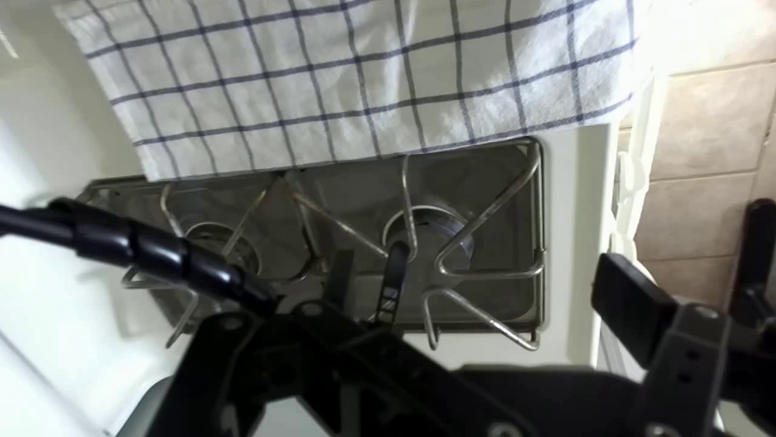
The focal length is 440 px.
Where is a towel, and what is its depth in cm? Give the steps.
Pixel: (254, 85)
Edge pixels: (103, 90), (635, 90)
Span in pixels = 635 − 103 = 532 px
Physical span ≈ 40.9 cm
Distance from the camera = focal length × physical span / span in pixels = 440 × 40.9 / 532 = 33.8 cm
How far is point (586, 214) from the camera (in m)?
0.369
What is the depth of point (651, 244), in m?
1.332
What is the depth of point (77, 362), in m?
0.509
